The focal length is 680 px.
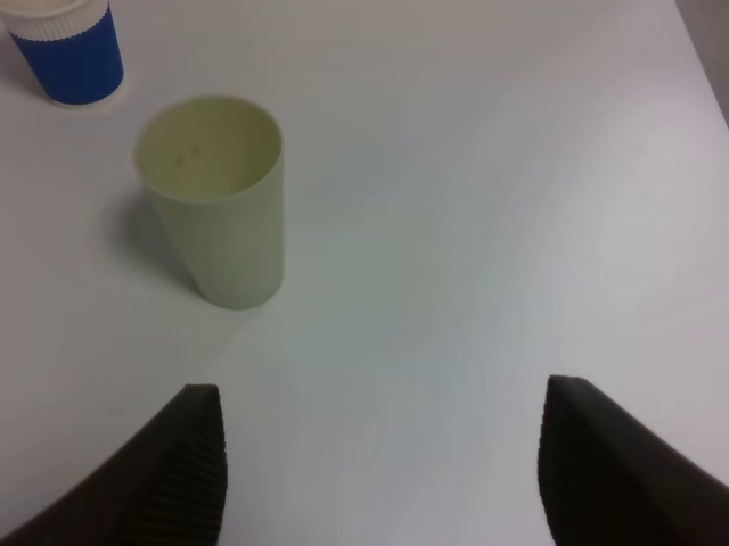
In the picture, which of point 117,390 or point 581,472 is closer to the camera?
point 581,472

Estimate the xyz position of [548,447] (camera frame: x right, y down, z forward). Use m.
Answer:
(0.031, 0.029, 0.117)

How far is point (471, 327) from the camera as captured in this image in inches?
15.73

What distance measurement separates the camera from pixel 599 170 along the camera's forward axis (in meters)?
0.479

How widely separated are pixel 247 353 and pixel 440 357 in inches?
4.27

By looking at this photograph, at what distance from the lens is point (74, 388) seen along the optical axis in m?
0.372

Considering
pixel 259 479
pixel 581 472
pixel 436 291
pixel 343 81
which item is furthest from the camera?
pixel 343 81

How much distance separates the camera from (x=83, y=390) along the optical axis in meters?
0.371

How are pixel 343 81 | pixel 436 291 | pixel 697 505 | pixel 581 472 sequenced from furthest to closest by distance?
pixel 343 81, pixel 436 291, pixel 581 472, pixel 697 505

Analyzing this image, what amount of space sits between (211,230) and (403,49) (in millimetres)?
297

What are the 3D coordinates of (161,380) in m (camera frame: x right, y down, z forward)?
(-0.109, 0.056, 0.375)

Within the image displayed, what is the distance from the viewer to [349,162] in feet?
1.570

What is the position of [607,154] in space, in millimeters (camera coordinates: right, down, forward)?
(173, -87, 488)

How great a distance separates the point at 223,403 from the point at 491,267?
0.180 meters

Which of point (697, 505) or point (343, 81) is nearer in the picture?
point (697, 505)

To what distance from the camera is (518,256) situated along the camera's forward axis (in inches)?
16.98

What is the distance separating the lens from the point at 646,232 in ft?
1.462

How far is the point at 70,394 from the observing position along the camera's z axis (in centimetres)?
37.0

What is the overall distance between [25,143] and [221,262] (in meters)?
0.220

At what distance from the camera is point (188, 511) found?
9.9 centimetres

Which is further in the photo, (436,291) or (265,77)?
(265,77)

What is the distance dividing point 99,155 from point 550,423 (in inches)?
17.06

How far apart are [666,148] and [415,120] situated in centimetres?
18.0
